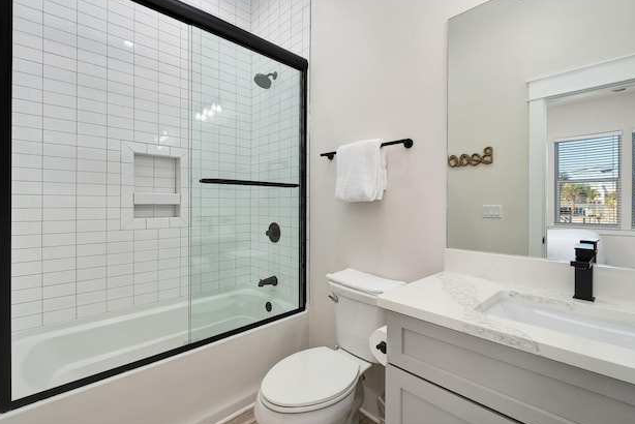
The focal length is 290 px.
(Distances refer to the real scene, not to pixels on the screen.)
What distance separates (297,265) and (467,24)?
1580 mm

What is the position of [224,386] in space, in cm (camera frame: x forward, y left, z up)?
(154, 49, -93)

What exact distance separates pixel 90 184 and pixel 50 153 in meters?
0.24

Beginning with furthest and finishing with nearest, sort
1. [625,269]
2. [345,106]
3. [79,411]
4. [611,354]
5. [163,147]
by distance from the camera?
[163,147], [345,106], [79,411], [625,269], [611,354]

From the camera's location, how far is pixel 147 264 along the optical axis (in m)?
1.94

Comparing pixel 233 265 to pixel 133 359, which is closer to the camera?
pixel 133 359

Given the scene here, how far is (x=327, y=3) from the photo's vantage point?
1795 mm

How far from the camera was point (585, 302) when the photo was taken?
0.87 meters

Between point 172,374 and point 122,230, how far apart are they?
0.99m

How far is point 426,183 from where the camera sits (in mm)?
1335

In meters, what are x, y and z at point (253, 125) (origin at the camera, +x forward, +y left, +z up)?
(1.88, 0.42, 0.57)

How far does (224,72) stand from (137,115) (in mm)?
699

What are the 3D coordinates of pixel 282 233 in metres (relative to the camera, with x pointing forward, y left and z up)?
(1.94, 0.24, -0.14)

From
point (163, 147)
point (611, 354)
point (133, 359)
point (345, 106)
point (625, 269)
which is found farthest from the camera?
point (163, 147)

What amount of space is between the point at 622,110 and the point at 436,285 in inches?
31.4

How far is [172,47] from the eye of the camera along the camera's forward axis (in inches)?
79.1

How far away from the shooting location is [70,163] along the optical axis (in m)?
1.67

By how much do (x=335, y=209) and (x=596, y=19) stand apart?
131 cm

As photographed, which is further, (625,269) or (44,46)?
(44,46)

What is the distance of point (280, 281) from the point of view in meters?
1.94

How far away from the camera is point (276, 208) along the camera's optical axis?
1.92 m

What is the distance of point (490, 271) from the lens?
1143 mm

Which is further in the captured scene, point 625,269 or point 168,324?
point 168,324
